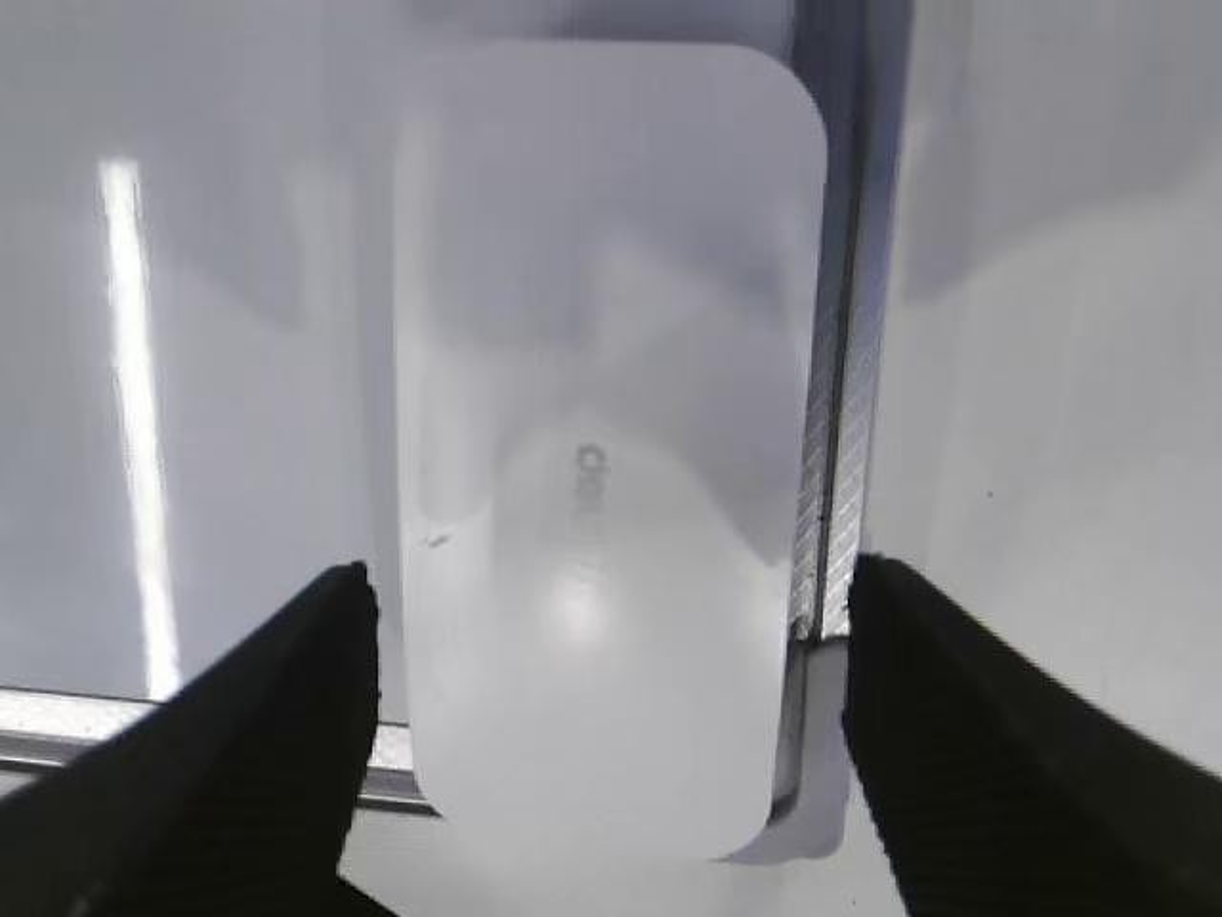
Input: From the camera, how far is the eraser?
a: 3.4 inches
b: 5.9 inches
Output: b: 5.9 inches
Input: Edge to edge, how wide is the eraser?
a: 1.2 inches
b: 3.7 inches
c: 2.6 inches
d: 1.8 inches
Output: c: 2.6 inches
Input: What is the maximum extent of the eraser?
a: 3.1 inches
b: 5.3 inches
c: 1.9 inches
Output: b: 5.3 inches
